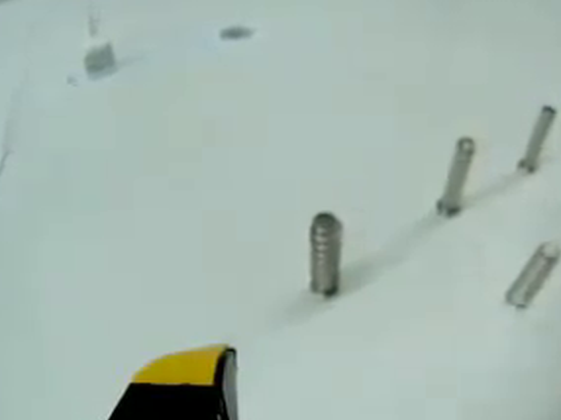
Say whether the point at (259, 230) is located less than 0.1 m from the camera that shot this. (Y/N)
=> N.
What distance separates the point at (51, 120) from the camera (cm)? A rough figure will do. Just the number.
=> 37
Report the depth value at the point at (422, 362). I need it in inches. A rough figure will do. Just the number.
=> 8
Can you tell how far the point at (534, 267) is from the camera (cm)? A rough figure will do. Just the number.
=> 22
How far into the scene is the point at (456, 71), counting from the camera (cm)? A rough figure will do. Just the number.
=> 40
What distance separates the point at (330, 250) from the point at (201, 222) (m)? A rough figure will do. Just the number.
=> 0.11
